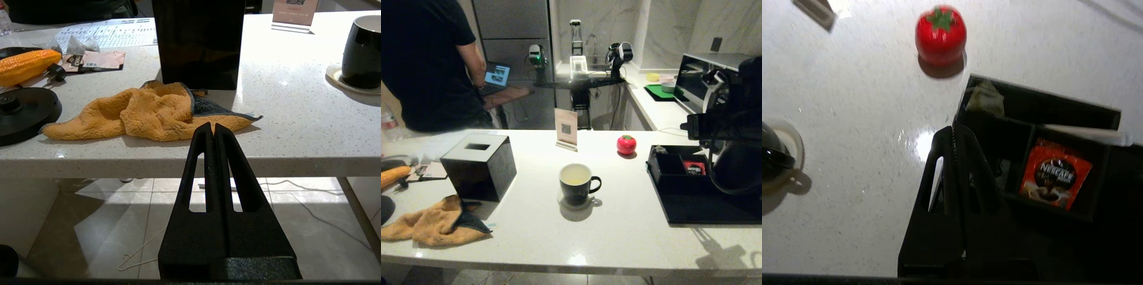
Estimate the distance between the camera and the spot at (x=1063, y=35). A rough figure will do. Approximately 42 cm
Is the tea bag at pixel (x=985, y=100) less than 10 cm from the camera? Reply YES or NO. NO
Judging from the image, how far is the red sachet at pixel (x=1054, y=174) from the tea bag at pixel (x=985, y=100)? A rough figure will do. Approximately 12 cm
From the camera, how far is the spot at (x=854, y=115)? A rough figure will do. Approximately 35 cm
Can you tell how far the spot at (x=968, y=101) is from the camera? A rough figure will do. Approximately 28 cm
Please estimate how far the spot at (x=1063, y=35) lies from the spot at (x=765, y=25). A rough figure will do. Approximately 48 cm
When you look at this photo, can you tell me which of the two, the spot at (x=938, y=57) or the red sachet at pixel (x=1054, y=174), is positioned farther away from the camera that took it? The spot at (x=938, y=57)
What's the as-the-crow-flies distance from the spot at (x=854, y=115) to the spot at (x=968, y=101)? A rough figure will do. Approximately 17 cm
